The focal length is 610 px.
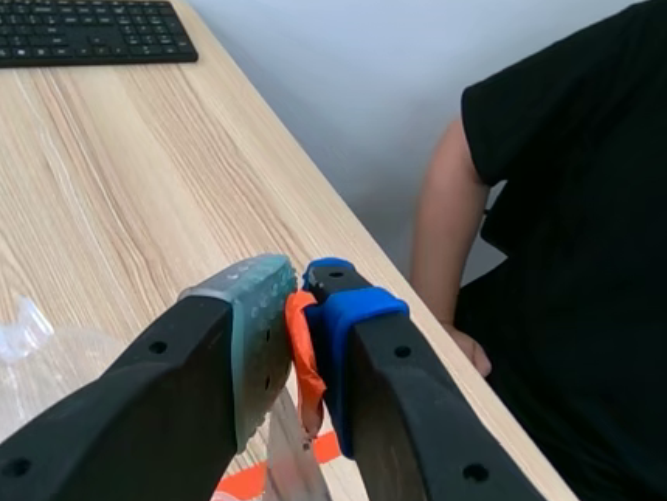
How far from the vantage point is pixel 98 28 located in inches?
27.93

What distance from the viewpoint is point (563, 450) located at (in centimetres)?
65.1

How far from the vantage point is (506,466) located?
6.5 centimetres

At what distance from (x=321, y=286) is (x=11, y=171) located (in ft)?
1.717

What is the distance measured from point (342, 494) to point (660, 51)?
0.498 m

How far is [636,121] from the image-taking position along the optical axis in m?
0.585

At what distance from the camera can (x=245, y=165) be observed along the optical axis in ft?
2.100

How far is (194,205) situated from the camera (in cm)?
58.0

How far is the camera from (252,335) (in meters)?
0.110

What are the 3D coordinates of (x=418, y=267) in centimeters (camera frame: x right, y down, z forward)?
(10.8, 2.2, 77.2)

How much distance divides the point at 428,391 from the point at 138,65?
71.1cm

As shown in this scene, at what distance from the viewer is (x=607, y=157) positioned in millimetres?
604

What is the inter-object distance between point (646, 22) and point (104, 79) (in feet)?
1.851

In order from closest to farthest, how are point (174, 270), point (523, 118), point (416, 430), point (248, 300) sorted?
point (416, 430) < point (248, 300) < point (174, 270) < point (523, 118)

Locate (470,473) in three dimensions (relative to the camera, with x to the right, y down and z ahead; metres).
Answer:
(0.015, 0.025, 0.066)

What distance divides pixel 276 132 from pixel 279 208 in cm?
12.5

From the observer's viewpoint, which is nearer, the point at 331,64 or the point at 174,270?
the point at 174,270

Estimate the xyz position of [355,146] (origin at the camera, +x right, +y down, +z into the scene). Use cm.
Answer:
(3.6, -16.1, 94.8)

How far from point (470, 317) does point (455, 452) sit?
2.367 feet

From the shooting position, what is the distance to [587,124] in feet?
2.045

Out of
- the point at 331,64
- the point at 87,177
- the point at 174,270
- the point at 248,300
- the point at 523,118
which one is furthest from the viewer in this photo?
the point at 331,64

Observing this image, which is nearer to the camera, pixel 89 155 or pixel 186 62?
pixel 89 155

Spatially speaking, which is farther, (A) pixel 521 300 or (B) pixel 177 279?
(A) pixel 521 300
